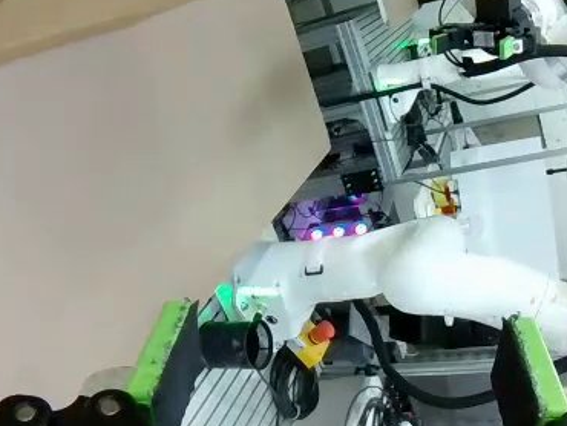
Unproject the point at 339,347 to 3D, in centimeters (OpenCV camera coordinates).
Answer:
(12.6, 30.7, 124.4)

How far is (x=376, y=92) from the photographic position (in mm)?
1740

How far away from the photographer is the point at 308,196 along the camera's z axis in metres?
2.125

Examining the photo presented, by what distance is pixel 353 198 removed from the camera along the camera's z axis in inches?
82.83

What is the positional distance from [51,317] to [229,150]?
1.231 ft

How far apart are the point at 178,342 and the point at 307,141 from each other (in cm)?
88.6

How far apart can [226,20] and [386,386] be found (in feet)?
2.915

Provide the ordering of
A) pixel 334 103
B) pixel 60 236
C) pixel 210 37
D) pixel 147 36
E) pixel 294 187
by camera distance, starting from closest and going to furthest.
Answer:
pixel 60 236 → pixel 147 36 → pixel 210 37 → pixel 294 187 → pixel 334 103

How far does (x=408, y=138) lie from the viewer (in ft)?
6.541

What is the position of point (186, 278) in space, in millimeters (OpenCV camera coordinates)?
(-119, 80, 670)

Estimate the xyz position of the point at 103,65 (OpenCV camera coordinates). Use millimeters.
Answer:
(-203, -163, 587)

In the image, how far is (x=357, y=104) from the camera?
182.4cm

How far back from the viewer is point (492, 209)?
1.857 meters

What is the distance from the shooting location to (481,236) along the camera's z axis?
1.897 meters

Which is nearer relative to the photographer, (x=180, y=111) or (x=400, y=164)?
(x=180, y=111)

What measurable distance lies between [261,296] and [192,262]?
11.05 inches

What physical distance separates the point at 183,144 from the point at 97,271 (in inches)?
8.58

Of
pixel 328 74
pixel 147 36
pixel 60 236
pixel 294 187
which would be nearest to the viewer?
pixel 60 236

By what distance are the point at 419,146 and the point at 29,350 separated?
1.793 metres

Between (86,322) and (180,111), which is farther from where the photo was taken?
(180,111)

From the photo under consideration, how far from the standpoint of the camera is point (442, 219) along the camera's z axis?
2.864 ft

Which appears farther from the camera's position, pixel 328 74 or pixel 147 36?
pixel 328 74

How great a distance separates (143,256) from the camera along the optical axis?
24.08 inches
